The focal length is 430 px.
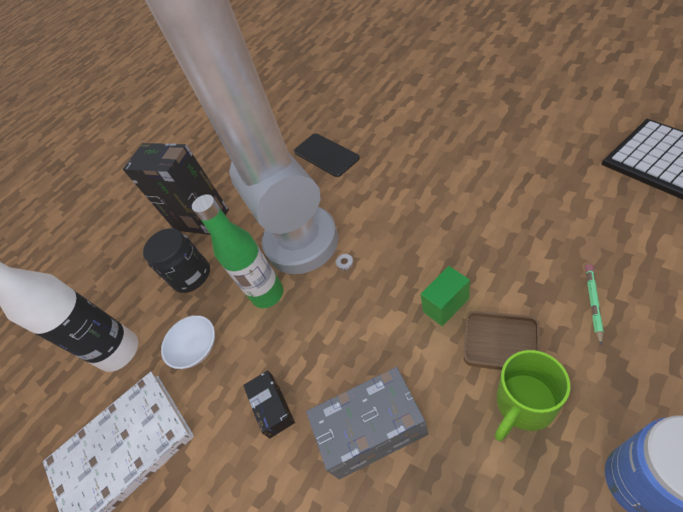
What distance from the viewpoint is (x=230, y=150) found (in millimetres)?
564

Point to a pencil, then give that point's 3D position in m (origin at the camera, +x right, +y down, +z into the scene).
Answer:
(594, 302), at (0.349, 0.064, 0.589)

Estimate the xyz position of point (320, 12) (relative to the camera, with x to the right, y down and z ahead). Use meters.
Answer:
(-0.063, -0.738, 1.294)

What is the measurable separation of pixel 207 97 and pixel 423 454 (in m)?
0.51

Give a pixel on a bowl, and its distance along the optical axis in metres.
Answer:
[188,342], 0.707 metres

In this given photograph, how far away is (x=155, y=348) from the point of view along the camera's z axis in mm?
720

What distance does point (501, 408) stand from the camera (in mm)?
531

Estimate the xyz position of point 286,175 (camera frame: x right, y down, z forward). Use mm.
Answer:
(-76, -112, 593)

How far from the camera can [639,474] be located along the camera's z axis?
1.280ft

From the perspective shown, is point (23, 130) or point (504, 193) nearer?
point (504, 193)

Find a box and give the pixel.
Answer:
(172,183)

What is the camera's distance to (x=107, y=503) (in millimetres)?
568

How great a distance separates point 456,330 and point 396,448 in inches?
7.29

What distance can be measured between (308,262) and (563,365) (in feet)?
1.32

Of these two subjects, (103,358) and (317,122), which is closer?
(103,358)

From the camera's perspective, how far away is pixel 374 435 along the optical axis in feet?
1.63

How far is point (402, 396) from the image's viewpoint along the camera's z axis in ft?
1.70

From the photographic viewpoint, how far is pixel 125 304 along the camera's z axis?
0.79m

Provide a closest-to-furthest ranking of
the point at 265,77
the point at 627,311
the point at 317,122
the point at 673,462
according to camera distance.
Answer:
1. the point at 673,462
2. the point at 627,311
3. the point at 317,122
4. the point at 265,77

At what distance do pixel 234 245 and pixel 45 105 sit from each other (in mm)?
1177
